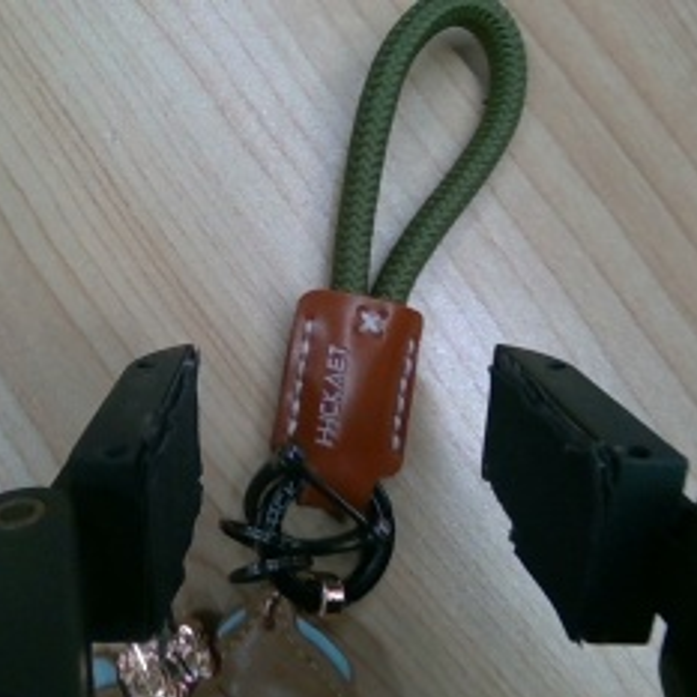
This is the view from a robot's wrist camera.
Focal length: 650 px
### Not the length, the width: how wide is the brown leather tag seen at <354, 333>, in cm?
2.4

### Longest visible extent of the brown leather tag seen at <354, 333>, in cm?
3.4

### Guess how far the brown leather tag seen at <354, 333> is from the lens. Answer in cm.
11.8

